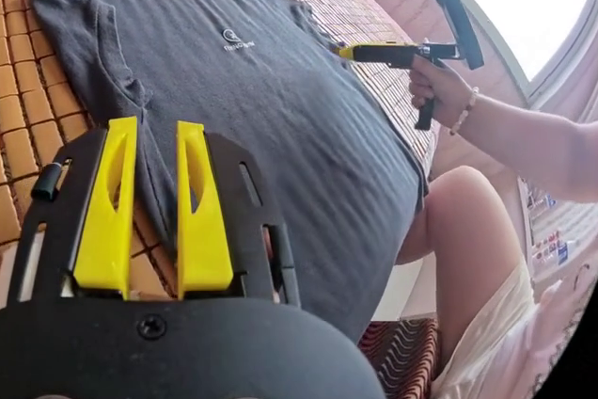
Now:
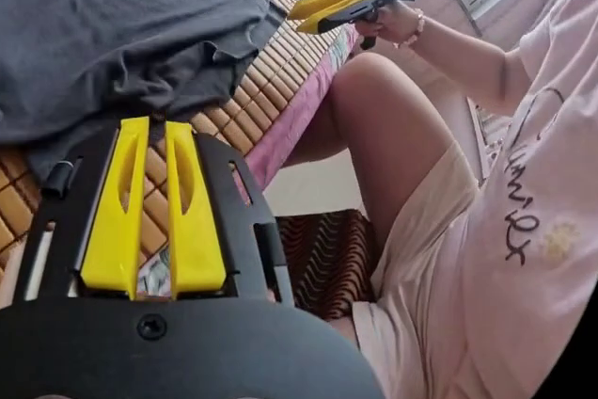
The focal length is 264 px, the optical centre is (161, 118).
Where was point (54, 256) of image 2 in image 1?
on the gripper
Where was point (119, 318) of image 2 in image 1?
on the gripper
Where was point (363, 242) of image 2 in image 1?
[434, 349]
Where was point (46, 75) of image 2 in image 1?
hidden
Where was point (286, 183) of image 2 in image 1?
hidden
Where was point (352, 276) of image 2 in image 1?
[420, 381]
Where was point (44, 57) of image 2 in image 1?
hidden
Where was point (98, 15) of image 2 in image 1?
[255, 106]
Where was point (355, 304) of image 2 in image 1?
out of view
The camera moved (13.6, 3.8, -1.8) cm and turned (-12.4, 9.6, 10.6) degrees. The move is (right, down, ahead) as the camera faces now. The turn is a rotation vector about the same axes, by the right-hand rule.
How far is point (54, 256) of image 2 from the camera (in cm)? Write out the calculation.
Match in image 1: it moves with the camera, so can't triangulate
Estimated depth: about 6.3 cm
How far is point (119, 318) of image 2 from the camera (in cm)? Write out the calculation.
Match in image 1: it moves with the camera, so can't triangulate
Estimated depth: about 4.7 cm
